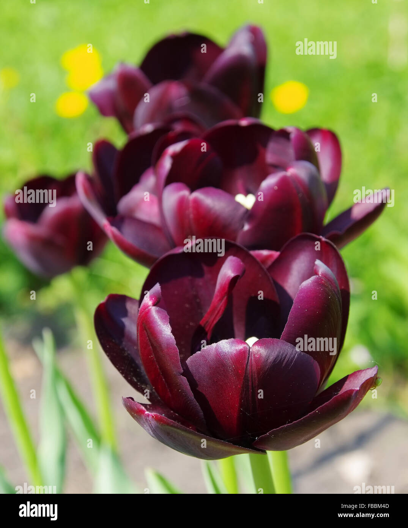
Given the yellow flower seen at (82, 67) and the green leaf seen at (51, 420), the farther one from the lens is the yellow flower.
The length of the tulip bloom seen at (220, 188) is about 103 millimeters.
The true width of the yellow flower seen at (82, 67) is 38 millimeters.
In this image, the depth of the magenta petal seen at (164, 359) is roughly 280 millimeters.
